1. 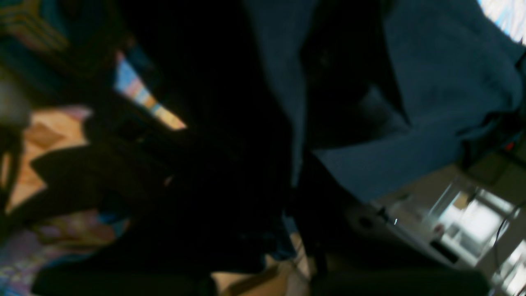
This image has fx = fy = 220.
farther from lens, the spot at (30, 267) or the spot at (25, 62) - the spot at (30, 267)
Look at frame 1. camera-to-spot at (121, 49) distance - 6.8 centimetres
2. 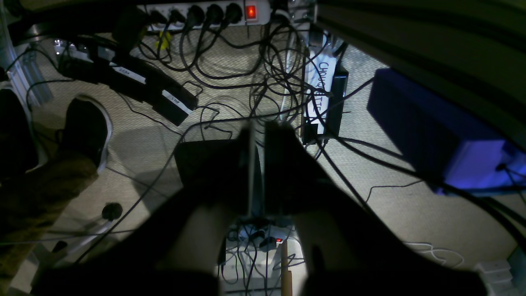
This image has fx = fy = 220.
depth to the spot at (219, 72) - 63.5 centimetres
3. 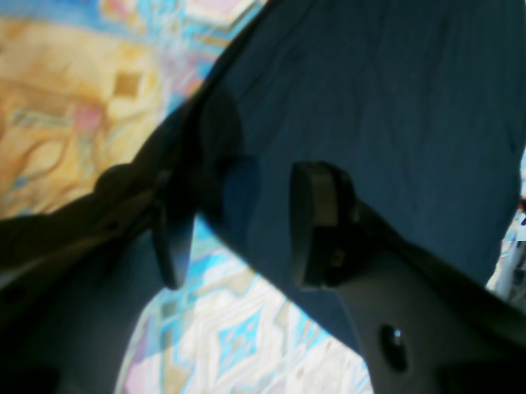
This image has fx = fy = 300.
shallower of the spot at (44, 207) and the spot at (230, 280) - the spot at (44, 207)
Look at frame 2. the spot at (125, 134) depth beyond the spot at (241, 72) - 11.1 centimetres
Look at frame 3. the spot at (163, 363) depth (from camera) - 12.3 centimetres
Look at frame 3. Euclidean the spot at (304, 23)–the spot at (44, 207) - 12.9 centimetres
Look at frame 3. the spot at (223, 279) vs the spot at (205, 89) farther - the spot at (223, 279)
